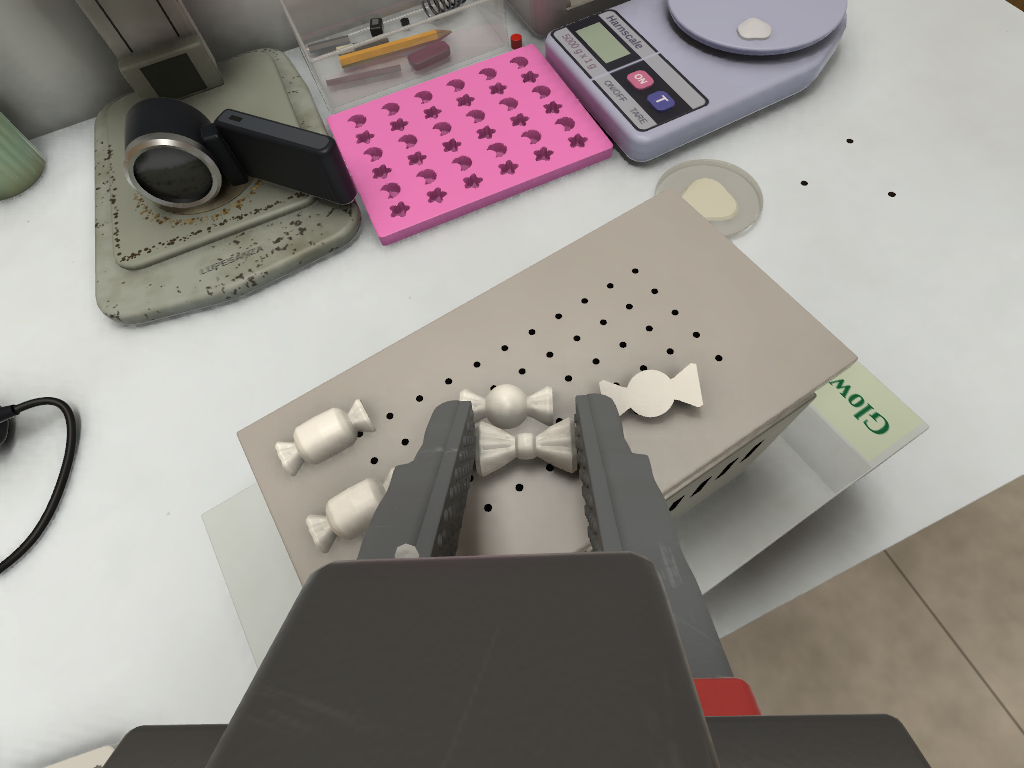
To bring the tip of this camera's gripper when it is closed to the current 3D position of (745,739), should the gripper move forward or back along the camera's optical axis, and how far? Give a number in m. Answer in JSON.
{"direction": "back", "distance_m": 0.114}

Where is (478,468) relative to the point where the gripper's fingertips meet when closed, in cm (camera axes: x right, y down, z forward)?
(-1.4, 1.3, -0.2)

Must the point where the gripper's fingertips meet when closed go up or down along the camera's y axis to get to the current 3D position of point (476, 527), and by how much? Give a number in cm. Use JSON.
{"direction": "down", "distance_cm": 3.1}

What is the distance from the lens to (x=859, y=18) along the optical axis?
51.3 centimetres

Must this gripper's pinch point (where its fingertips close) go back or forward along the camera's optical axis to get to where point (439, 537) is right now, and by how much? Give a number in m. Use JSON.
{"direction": "back", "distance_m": 0.061}

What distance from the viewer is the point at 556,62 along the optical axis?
19.23 inches

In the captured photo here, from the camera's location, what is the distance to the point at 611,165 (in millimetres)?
454

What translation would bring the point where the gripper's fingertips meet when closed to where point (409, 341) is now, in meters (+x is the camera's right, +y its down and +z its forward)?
(-0.040, -0.027, 0.030)

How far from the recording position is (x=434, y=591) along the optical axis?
0.045m

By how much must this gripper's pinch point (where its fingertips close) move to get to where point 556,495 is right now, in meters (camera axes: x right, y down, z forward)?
(0.010, 0.022, 0.002)

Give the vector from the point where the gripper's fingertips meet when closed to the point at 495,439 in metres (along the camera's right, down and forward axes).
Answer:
(-0.009, 0.005, -0.002)

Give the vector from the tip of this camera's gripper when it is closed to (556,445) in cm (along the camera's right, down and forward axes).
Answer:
(0.9, 0.6, -0.4)

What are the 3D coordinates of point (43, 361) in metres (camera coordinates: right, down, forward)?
(-0.343, -0.016, 0.409)

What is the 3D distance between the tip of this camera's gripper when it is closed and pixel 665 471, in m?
0.046

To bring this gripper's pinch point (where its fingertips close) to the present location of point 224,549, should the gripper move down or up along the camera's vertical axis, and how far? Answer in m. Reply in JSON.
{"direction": "down", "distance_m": 0.066}

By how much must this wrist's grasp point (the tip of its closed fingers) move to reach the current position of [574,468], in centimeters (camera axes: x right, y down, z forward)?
(1.5, 1.3, -0.3)

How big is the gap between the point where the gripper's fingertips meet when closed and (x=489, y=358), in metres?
0.034

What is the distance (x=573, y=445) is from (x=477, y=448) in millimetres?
28
